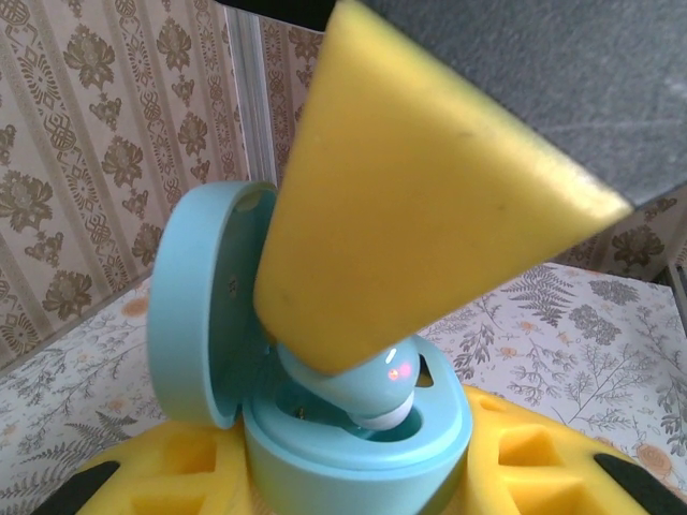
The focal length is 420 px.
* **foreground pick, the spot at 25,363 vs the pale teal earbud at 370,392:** the pale teal earbud at 370,392
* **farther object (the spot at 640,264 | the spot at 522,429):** the spot at 640,264
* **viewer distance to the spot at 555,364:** 46.9 centimetres
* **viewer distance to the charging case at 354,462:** 6.0 centimetres
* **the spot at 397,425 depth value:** 6.9 centimetres
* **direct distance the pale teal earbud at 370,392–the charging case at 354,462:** 1.1 centimetres
